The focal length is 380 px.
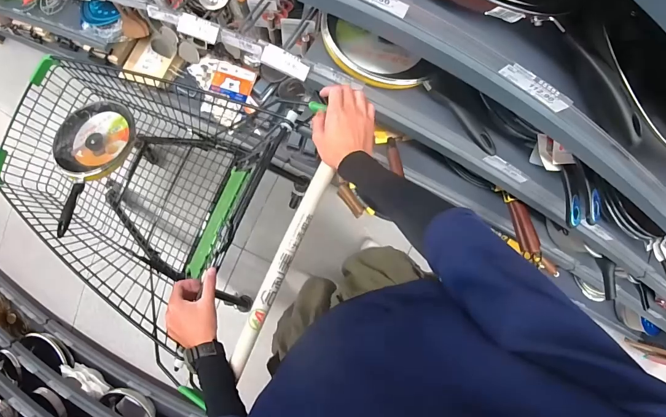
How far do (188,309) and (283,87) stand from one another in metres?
0.862

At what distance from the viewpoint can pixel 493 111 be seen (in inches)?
27.69

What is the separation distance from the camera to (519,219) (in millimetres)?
872

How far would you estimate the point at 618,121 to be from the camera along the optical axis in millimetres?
349

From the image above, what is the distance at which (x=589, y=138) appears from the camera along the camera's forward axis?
1.468 ft

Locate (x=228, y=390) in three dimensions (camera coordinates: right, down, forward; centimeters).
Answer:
(-16.4, 26.7, 50.8)

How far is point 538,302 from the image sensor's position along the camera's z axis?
25.7 cm

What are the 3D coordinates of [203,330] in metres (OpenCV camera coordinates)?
(-0.205, 0.184, 0.545)

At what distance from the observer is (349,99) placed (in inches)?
22.06

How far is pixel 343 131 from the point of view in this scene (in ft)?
1.789

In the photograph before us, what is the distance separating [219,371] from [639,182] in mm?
717

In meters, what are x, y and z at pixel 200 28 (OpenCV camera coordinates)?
(-0.282, -0.374, 0.695)

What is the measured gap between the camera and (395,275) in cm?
67.7

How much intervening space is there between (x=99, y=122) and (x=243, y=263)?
2.655 feet

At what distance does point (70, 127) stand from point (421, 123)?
1081 mm

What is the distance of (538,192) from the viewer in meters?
0.730
